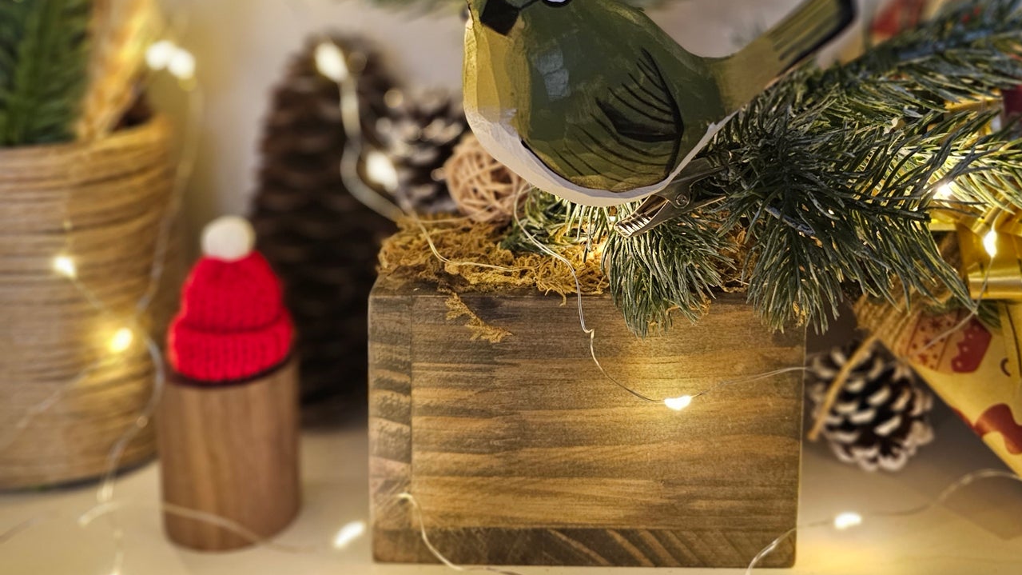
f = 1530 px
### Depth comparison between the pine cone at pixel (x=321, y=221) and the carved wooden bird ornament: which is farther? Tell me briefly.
The pine cone sits farther back.

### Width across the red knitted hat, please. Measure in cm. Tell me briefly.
Maybe 3.0 centimetres.

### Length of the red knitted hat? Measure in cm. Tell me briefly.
Around 4.6 centimetres, longest side.

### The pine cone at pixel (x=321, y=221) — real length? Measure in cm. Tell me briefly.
Somewhere around 13.0 centimetres.

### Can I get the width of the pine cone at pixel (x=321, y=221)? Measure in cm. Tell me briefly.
Somewhere near 4.6 centimetres.

